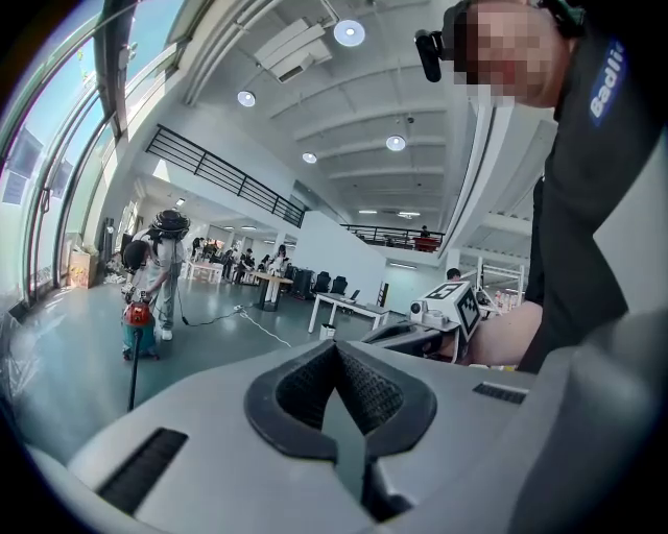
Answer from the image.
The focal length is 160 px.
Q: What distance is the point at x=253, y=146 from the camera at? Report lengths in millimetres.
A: approximately 4374 millimetres
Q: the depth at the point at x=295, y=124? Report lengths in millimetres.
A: approximately 4646 millimetres
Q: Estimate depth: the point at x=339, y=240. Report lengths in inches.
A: approximately 228.5 inches
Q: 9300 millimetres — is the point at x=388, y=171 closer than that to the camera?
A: yes
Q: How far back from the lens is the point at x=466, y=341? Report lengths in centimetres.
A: approximately 16.2 centimetres
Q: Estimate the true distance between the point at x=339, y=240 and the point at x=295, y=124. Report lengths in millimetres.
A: approximately 4769 millimetres
